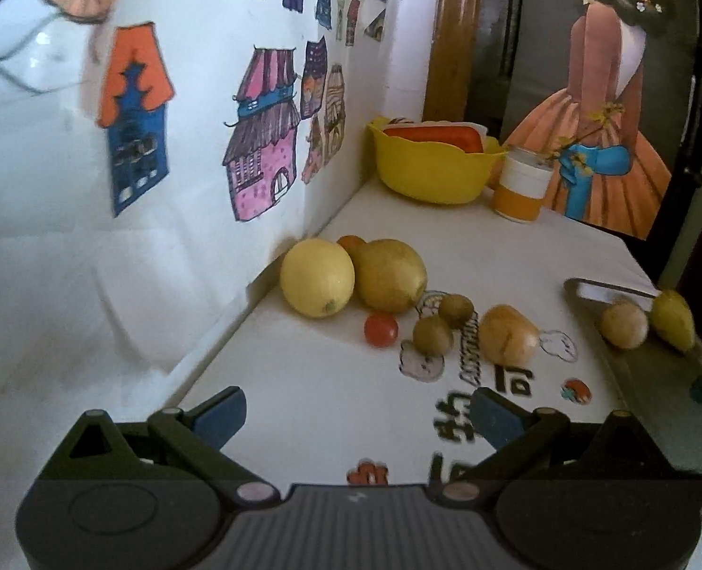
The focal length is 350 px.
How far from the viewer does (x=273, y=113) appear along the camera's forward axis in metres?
0.204

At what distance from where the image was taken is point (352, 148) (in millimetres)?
438

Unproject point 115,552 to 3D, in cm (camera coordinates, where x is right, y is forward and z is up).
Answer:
(-3.7, 3.3, -4.1)

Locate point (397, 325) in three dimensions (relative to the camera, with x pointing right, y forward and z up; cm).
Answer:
(3.6, 27.0, -3.1)

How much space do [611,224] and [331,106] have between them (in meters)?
0.944

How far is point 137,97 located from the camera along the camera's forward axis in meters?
0.110

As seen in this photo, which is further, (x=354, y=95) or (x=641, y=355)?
(x=354, y=95)

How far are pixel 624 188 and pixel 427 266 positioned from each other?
0.854 meters

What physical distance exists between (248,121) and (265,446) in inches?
7.29

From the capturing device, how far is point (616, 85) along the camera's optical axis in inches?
23.79

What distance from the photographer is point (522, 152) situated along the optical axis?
1.496 ft

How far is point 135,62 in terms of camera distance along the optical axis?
10.0 centimetres

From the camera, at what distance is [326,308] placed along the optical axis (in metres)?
0.246

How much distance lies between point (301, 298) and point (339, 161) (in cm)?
20.8

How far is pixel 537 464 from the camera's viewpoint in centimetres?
6.7

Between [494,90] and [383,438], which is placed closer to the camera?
[383,438]

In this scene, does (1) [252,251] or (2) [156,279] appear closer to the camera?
(2) [156,279]
